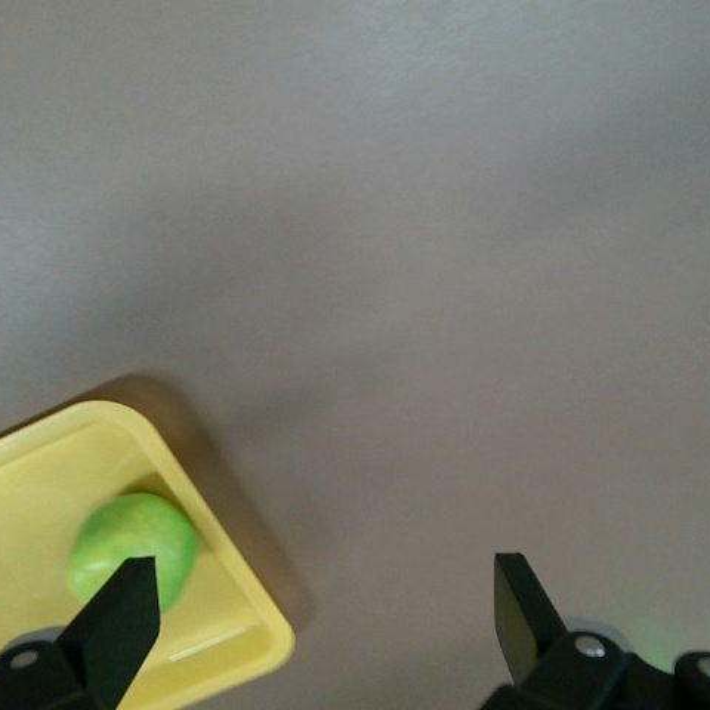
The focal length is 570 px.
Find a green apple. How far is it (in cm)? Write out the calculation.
Pixel: (139, 525)
Endpoints: (76, 542), (194, 557)
Span in pixels = √((194 - 76)² + (557 - 542)²) = 119 px
Real span ≈ 7.4 cm
Depth = focal length × real span / span in pixels = 570 × 7.4 / 119 = 35.4 cm
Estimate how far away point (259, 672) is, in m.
0.454
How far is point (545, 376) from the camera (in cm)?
41.3
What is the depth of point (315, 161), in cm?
34.5
